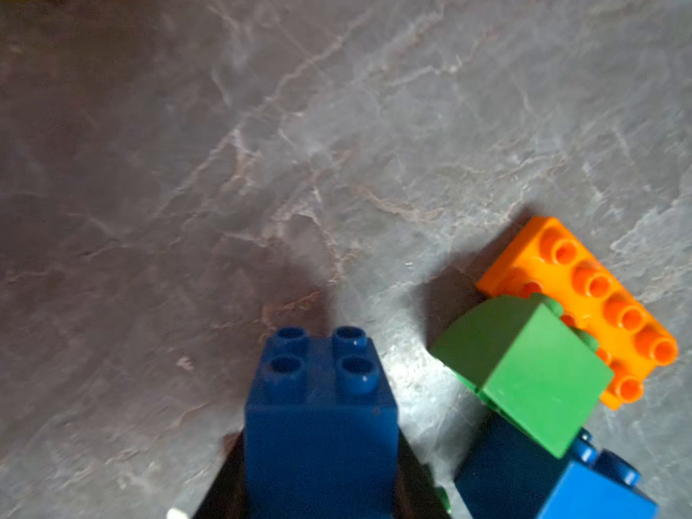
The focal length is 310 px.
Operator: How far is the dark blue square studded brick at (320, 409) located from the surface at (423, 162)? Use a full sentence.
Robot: The estimated distance from the surface at (423, 162) to the dark blue square studded brick at (320, 409) is 82 mm.
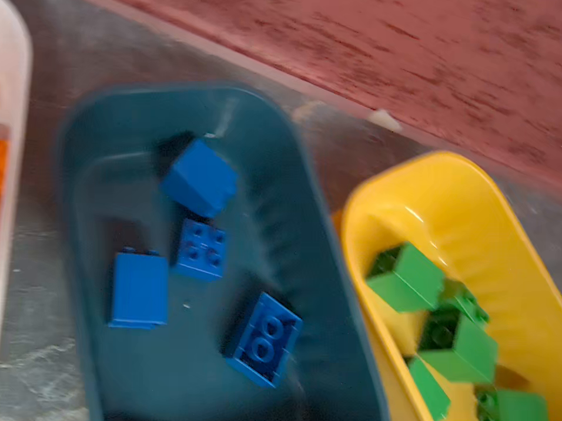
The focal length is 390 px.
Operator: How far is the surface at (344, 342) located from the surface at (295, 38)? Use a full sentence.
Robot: The estimated distance from the surface at (295, 38) to the surface at (344, 342) is 253 mm.
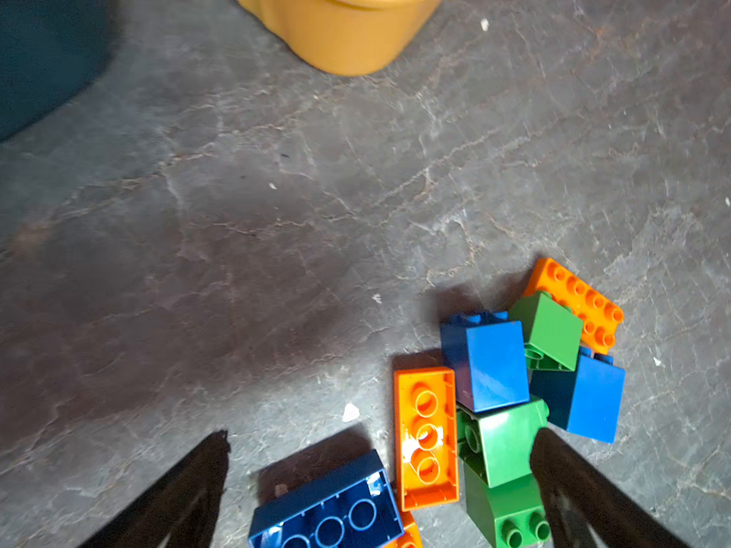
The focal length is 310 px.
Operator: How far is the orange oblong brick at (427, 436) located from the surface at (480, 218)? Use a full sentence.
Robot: The estimated distance from the surface at (480, 218) to the orange oblong brick at (427, 436) is 124 mm.
